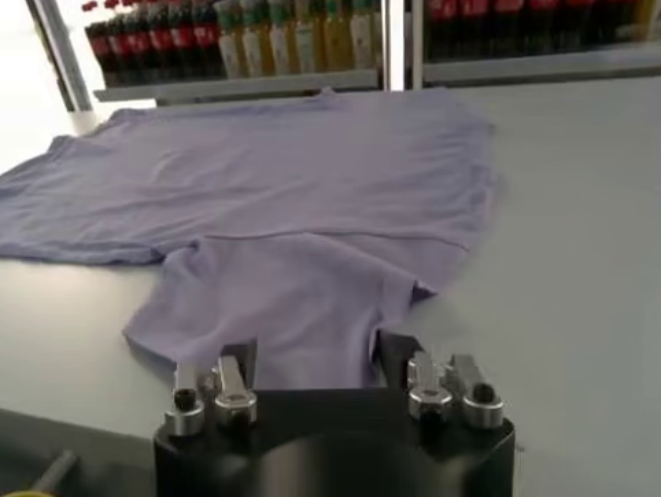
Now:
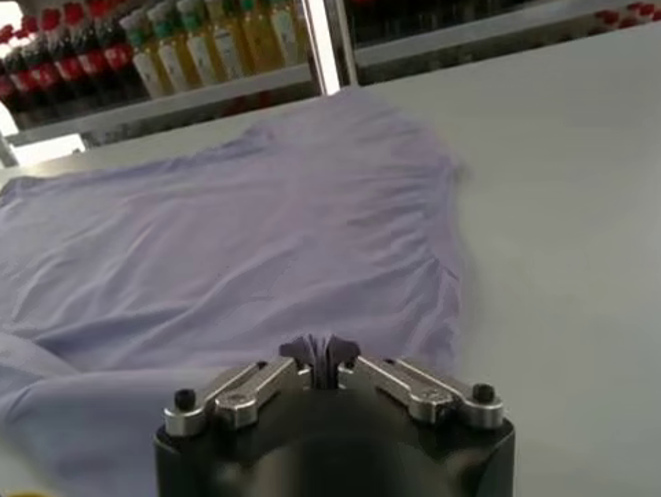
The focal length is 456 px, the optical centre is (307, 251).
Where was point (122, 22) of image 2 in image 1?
[216, 5]
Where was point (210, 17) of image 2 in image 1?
[295, 13]
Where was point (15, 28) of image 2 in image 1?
out of view
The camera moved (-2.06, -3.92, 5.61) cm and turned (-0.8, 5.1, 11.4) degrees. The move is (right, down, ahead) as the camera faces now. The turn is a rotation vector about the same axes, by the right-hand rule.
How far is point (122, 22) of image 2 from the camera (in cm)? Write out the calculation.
In image 1: (216, 5)
Lens distortion: small
With the camera's turn undone = (216, 5) rotated by (0.8, -5.1, -11.4) degrees = (123, 18)
Shift in y = 18 - 22 = -4 px, too small to triangulate
Estimated depth ~ 107.0 cm
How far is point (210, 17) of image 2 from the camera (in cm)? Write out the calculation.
In image 1: (295, 13)
Lens distortion: small
With the camera's turn undone = (295, 13) rotated by (0.8, -5.1, -11.4) degrees = (206, 13)
Shift in x = 206 - 210 = -4 px, too small to triangulate
Estimated depth ~ 105.3 cm
